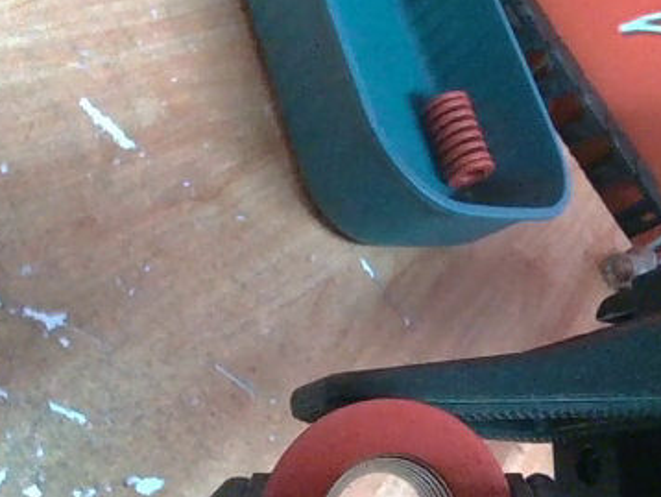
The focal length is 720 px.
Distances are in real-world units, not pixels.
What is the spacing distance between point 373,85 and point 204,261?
0.604ft

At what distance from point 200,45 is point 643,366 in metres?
0.30

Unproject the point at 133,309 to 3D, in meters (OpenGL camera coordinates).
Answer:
(-0.073, -0.023, -0.273)

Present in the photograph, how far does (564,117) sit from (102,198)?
1.512ft

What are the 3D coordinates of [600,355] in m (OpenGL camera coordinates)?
(0.038, -0.015, -0.099)

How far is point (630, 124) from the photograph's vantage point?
635 millimetres

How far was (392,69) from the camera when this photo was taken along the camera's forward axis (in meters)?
0.45

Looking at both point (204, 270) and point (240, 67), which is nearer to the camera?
point (204, 270)

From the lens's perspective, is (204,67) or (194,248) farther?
(204,67)

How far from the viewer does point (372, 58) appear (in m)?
0.44

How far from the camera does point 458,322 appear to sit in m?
0.40

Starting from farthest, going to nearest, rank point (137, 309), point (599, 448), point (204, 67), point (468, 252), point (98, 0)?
1. point (468, 252)
2. point (204, 67)
3. point (98, 0)
4. point (137, 309)
5. point (599, 448)

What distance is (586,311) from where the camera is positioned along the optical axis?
49.5 cm

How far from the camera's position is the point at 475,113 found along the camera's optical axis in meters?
0.45

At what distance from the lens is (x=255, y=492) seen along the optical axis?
8.6 cm

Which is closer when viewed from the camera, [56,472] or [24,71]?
[56,472]

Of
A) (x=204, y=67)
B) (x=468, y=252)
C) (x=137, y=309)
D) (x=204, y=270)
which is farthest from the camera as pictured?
(x=468, y=252)

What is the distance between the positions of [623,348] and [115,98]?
259 millimetres

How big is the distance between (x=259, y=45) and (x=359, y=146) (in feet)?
0.34

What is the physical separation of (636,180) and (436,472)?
0.60 metres

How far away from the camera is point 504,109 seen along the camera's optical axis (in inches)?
17.17

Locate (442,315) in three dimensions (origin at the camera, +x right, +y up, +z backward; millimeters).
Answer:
(61, -36, -388)

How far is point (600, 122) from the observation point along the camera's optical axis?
2.005ft
